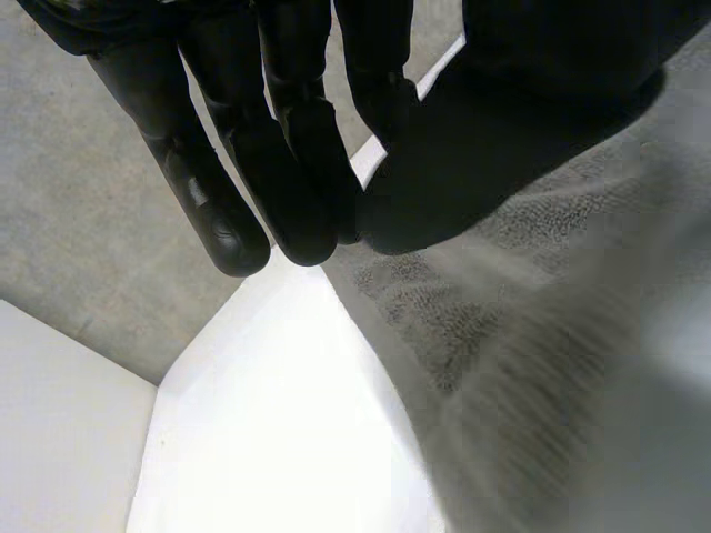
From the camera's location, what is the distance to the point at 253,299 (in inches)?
23.58

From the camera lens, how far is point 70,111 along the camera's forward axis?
0.56 meters

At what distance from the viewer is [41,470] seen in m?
0.43

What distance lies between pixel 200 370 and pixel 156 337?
14.5 cm

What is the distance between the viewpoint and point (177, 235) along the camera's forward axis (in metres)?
0.64

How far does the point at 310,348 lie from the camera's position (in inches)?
15.85

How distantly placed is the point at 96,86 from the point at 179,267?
0.26 meters

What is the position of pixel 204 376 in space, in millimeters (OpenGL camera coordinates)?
(-192, -136, -552)

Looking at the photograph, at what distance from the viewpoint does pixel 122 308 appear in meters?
0.65

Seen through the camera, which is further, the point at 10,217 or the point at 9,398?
the point at 10,217

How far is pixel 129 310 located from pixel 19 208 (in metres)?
0.19

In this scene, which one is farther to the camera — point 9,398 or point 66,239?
point 66,239

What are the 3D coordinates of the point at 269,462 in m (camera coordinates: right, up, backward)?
(-0.068, -0.150, -0.339)

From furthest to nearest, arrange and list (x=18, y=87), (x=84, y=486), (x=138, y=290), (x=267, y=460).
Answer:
(x=138, y=290)
(x=18, y=87)
(x=84, y=486)
(x=267, y=460)

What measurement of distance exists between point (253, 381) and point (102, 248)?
0.34m

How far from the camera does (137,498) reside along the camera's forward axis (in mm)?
469

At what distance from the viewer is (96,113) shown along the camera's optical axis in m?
0.57

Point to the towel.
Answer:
(533,368)
